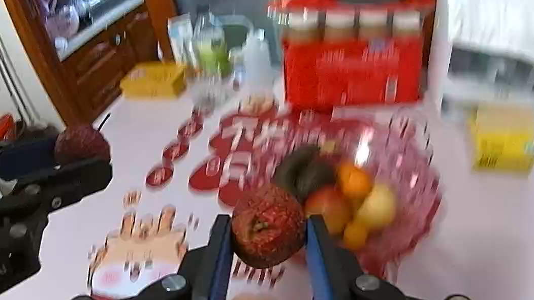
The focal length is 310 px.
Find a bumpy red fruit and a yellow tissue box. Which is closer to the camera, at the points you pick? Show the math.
Bumpy red fruit: pixel (266, 220), depth ≈ 10.9 cm
Yellow tissue box: pixel (150, 80), depth ≈ 74.1 cm
Depths: 10.9 < 74.1
Closer to the camera: bumpy red fruit
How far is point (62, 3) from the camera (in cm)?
130.7
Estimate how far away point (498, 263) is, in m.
0.33
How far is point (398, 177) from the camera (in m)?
0.44
